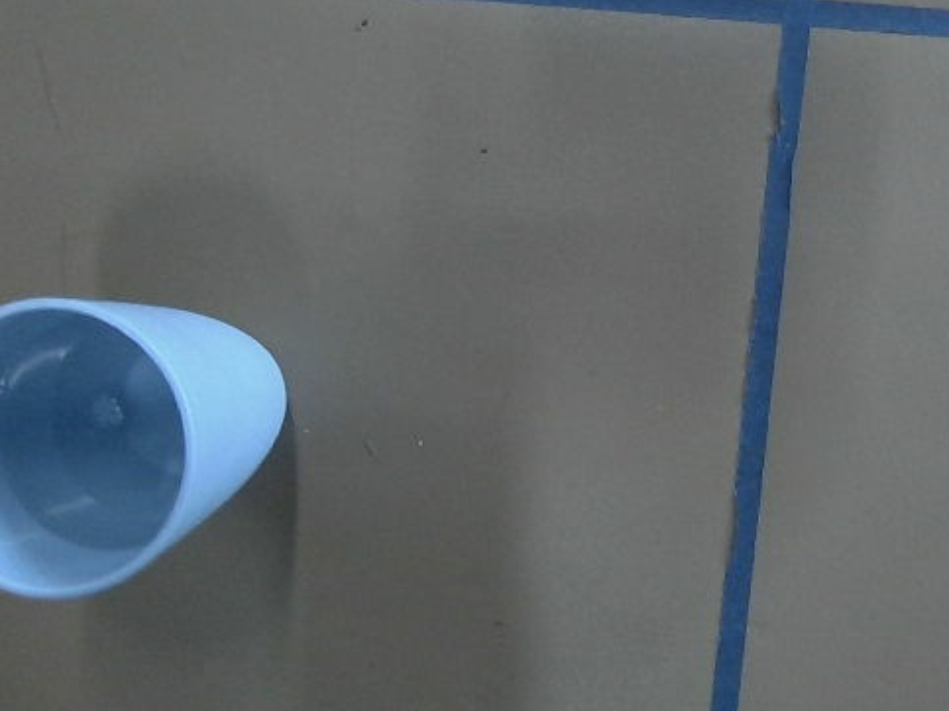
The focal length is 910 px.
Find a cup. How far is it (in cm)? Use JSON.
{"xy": [101, 423], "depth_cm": 31.8}
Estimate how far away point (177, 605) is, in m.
0.344
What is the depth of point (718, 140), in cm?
33.0
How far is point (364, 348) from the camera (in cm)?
33.8
